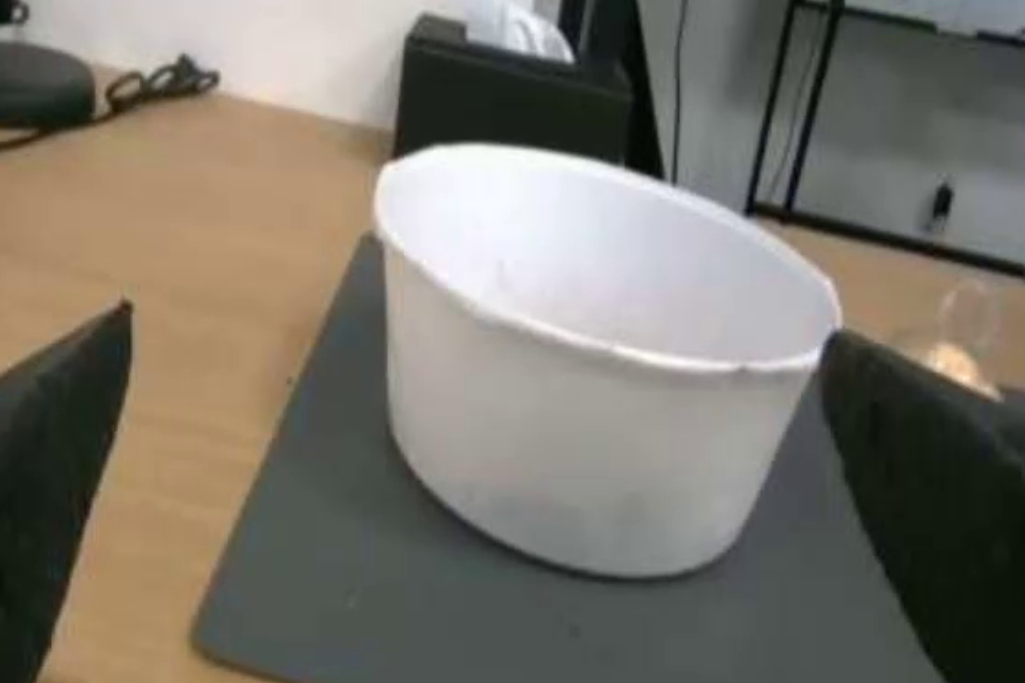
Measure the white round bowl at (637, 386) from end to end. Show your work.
True span ≈ 17.8 cm
Edges: (386, 268), (775, 451)
Span in the image = sqrt((775 - 386)^2 + (451 - 268)^2) = 430 px
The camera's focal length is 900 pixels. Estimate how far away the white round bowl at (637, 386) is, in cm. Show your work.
Depth = focal length * true span / span in the image = 900 * 17.8 / 430 = 37.3 cm
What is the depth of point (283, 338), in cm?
53.3
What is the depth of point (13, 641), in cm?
9.6
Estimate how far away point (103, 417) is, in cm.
12.1
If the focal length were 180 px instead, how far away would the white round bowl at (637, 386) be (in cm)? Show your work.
Depth = focal length * true span / span in the image = 180 * 17.8 / 430 = 7.5 cm
